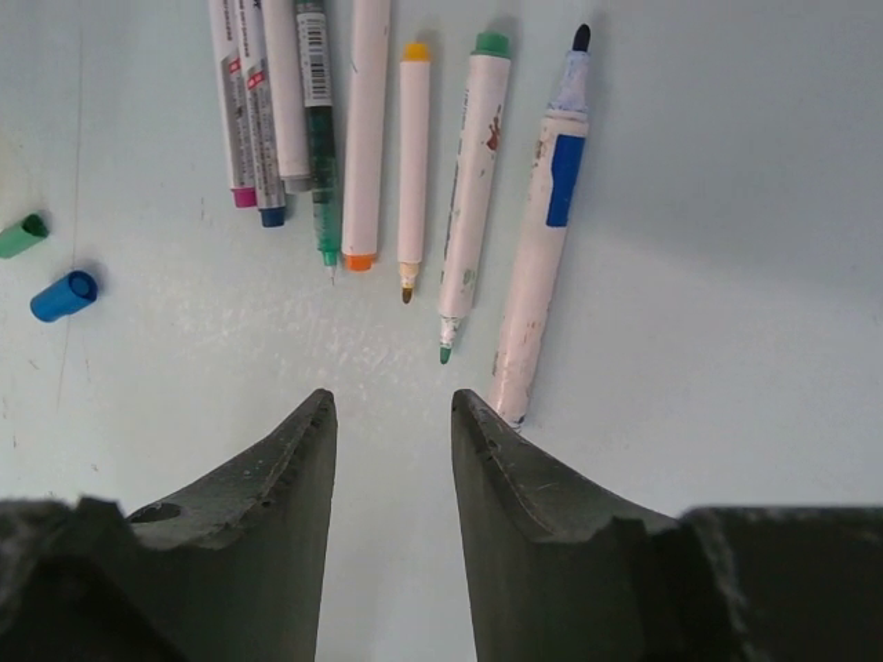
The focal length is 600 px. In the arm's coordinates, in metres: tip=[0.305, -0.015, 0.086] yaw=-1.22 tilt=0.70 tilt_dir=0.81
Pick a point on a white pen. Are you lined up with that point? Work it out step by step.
White pen: pixel (566, 117)
Going straight down, the gripper lands at: (468, 324)
Offset right in the picture ≈ 0.032 m
Offset up in the picture ≈ 0.071 m
Picture right, in the arm's axes = (cos(yaw), sin(yaw)) = (cos(-1.22), sin(-1.22)) = (0.344, -0.939)
Picture up, in the arm's axes = (-sin(yaw), cos(yaw)) = (0.939, 0.344)
Move = offset right · picture right + offset up · picture up = 0.032 · (0.344, -0.939) + 0.071 · (0.939, 0.344) = (0.078, -0.006) m
New position = tip + move = (0.305, -0.015) + (0.078, -0.006) = (0.383, -0.021) m
Length of the move = √(0.078² + (-0.006)²) = 0.078 m
Lined up (within 0.02 m)? 0.078 ≥ 0.02, so no
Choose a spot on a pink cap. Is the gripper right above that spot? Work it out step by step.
Pink cap: pixel (244, 193)
Going straight down, the gripper lands at: (468, 324)
Offset right in the picture ≈ -0.086 m
Offset up in the picture ≈ 0.048 m
Picture right, in the arm's axes = (cos(yaw), sin(yaw)) = (cos(-1.22), sin(-1.22)) = (0.344, -0.939)
Picture up, in the arm's axes = (-sin(yaw), cos(yaw)) = (0.939, 0.344)
Move = offset right · picture right + offset up · picture up = -0.086 · (0.344, -0.939) + 0.048 · (0.939, 0.344) = (0.015, 0.097) m
New position = tip + move = (0.305, -0.015) + (0.015, 0.097) = (0.320, 0.082) m
Length of the move = √(0.015² + 0.097²) = 0.098 m
Lined up (within 0.02 m)? 0.098 ≥ 0.02, so no
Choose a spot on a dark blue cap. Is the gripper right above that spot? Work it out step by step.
Dark blue cap: pixel (69, 293)
Going straight down, the gripper lands at: (468, 324)
Offset right in the picture ≈ -0.181 m
Offset up in the picture ≈ 0.005 m
Picture right, in the arm's axes = (cos(yaw), sin(yaw)) = (cos(-1.22), sin(-1.22)) = (0.344, -0.939)
Picture up, in the arm's axes = (-sin(yaw), cos(yaw)) = (0.939, 0.344)
Move = offset right · picture right + offset up · picture up = -0.181 · (0.344, -0.939) + 0.005 · (0.939, 0.344) = (-0.058, 0.172) m
New position = tip + move = (0.305, -0.015) + (-0.058, 0.172) = (0.247, 0.157) m
Length of the move = √((-0.058)² + 0.172²) = 0.182 m
Lined up (within 0.02 m)? 0.182 ≥ 0.02, so no
